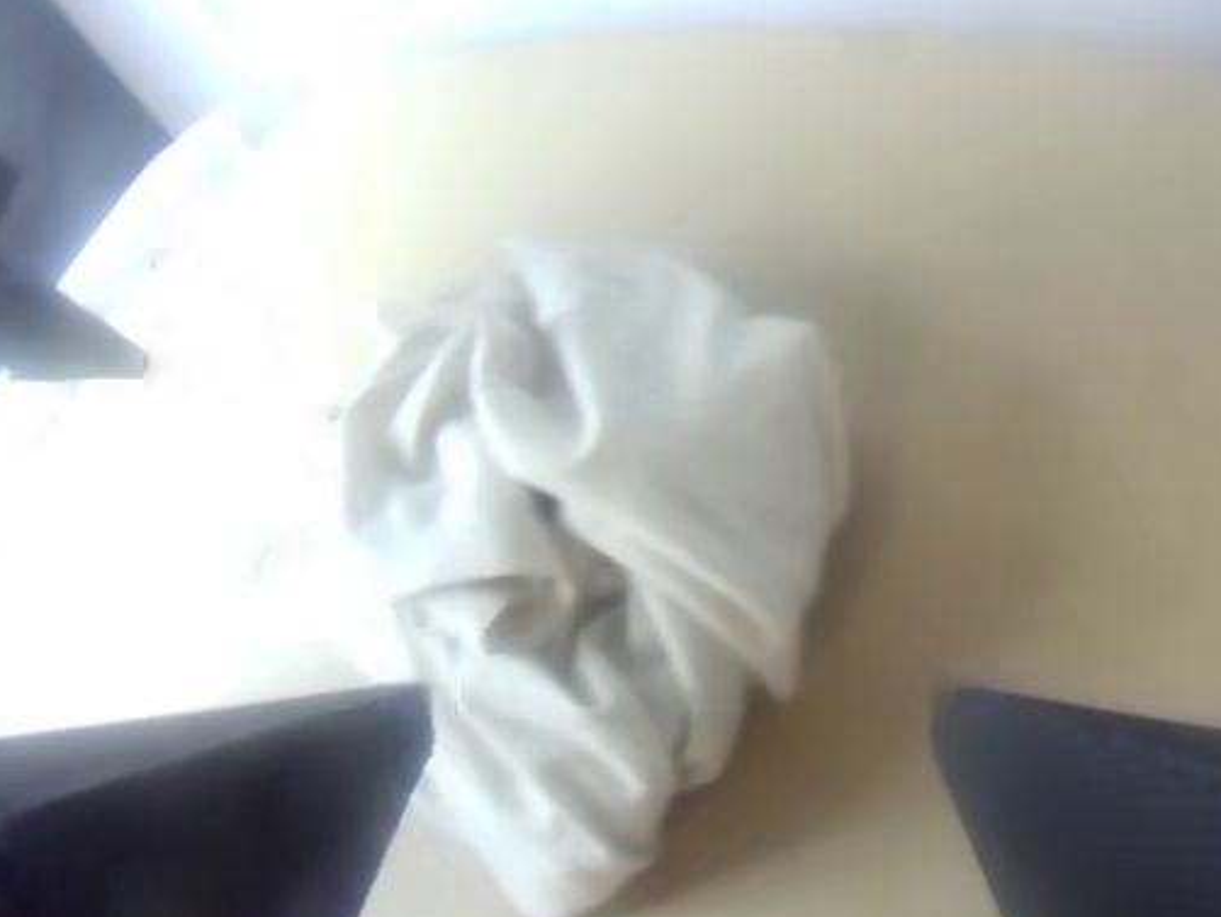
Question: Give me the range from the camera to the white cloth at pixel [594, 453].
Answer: 229 mm

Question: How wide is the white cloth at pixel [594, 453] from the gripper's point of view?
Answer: 144 mm

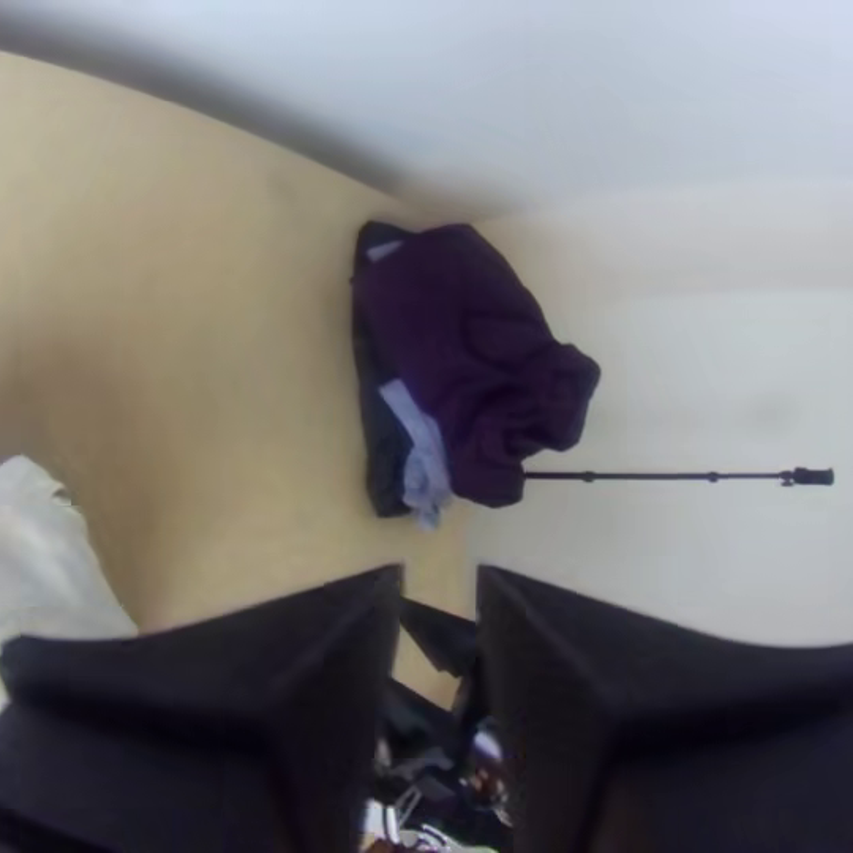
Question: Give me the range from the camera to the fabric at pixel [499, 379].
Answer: 516 mm

